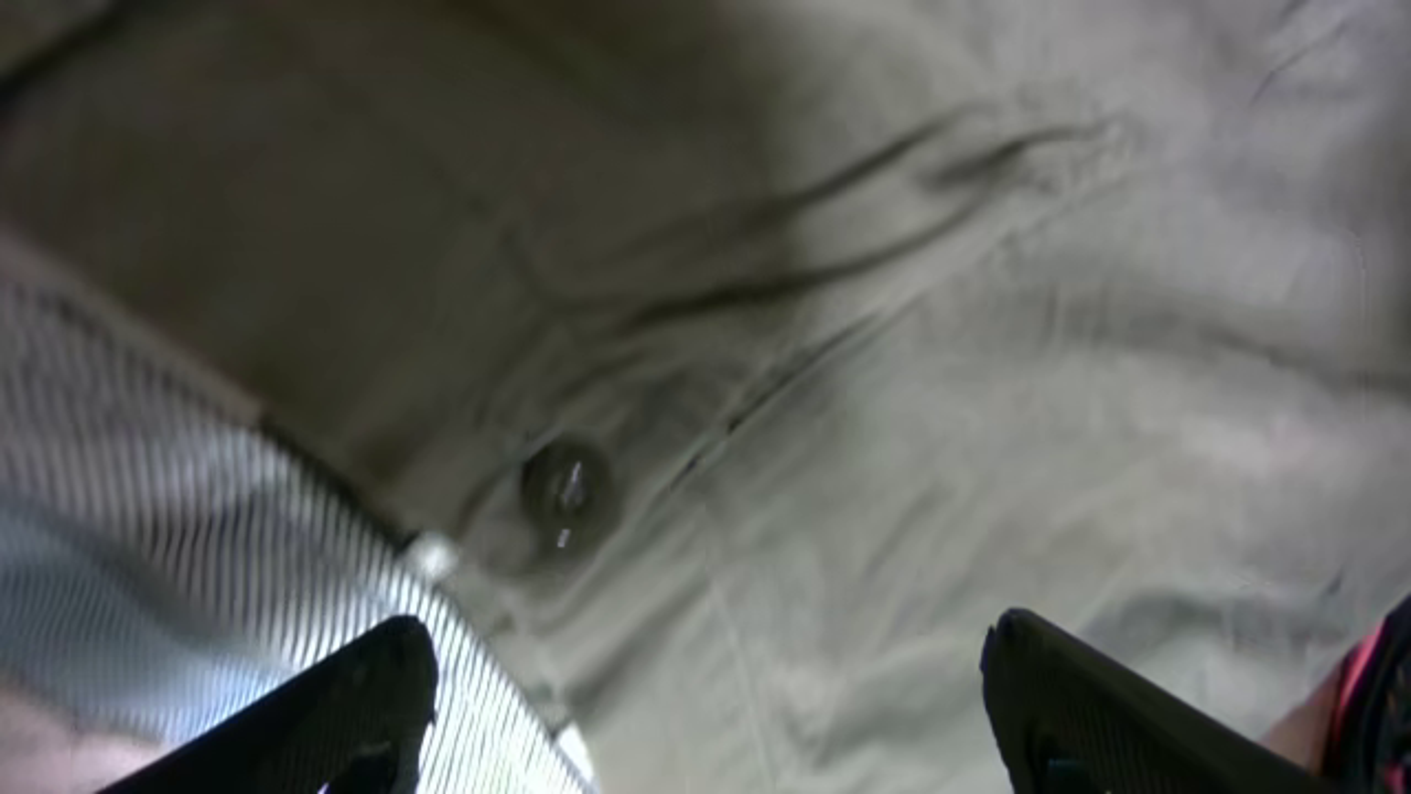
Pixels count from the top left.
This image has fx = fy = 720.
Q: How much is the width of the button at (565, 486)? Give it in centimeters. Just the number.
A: 1.6
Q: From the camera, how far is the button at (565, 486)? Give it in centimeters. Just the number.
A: 12.6
